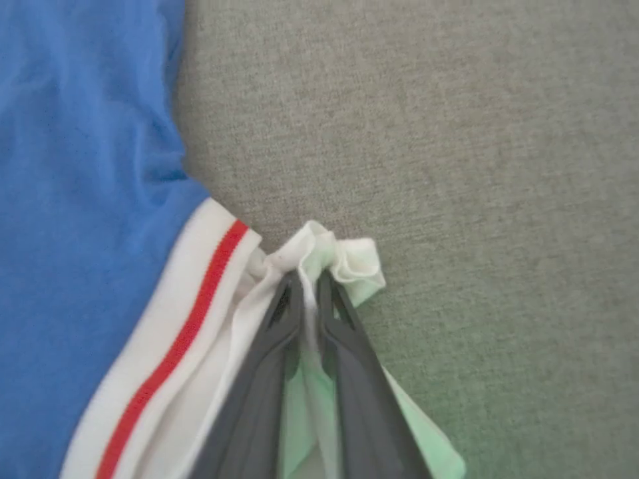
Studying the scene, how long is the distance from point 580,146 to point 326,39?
0.094 metres

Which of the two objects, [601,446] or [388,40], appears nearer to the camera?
[601,446]

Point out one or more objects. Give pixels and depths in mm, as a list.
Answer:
- garment [20, 167]: 103 mm

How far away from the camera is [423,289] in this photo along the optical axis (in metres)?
0.102

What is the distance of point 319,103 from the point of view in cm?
11.3

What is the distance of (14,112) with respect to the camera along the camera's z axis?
4.20 inches

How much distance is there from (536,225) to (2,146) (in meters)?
0.177

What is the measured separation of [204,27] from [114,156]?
64 mm

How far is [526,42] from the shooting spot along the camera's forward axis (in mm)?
116

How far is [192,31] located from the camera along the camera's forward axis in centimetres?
12.3

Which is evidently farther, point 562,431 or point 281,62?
point 281,62

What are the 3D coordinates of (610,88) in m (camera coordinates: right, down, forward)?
(0.100, -0.052, 0.111)

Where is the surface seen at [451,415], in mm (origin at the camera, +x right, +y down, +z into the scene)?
(39, 52, 98)

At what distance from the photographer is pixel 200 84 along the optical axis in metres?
0.117

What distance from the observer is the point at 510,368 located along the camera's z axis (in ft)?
0.323

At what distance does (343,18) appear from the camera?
122mm

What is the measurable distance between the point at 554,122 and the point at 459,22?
50 millimetres
